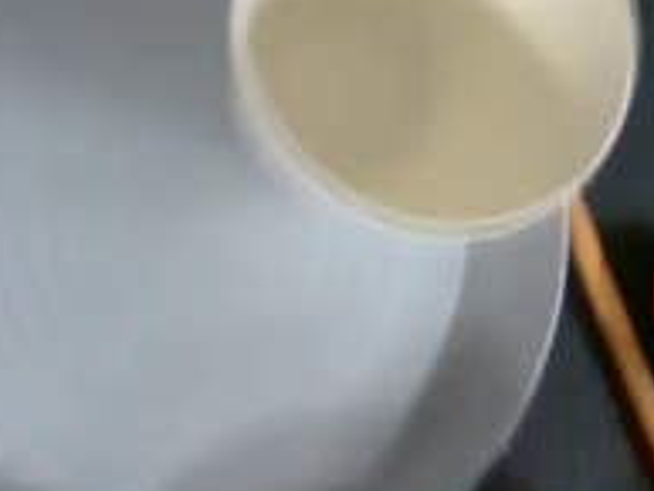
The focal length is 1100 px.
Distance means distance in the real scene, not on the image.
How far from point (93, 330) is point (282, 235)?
0.050 metres

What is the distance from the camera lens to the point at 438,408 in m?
0.290

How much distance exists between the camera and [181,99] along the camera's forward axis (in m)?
0.277

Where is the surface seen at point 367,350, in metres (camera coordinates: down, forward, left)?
(0.027, 0.286, -0.012)

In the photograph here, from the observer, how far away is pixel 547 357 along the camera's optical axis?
29.5 centimetres

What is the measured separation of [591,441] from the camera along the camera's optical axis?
0.298 m

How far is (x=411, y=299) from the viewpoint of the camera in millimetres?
288

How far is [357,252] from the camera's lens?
28.5cm

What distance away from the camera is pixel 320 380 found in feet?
0.933

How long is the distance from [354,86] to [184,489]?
10.7 cm

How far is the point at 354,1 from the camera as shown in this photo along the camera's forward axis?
267 millimetres

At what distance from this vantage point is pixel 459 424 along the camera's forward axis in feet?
0.945

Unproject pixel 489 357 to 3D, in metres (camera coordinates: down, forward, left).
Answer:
(0.030, 0.289, -0.044)

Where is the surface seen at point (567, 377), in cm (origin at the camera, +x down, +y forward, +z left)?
(3.6, 29.6, -6.6)
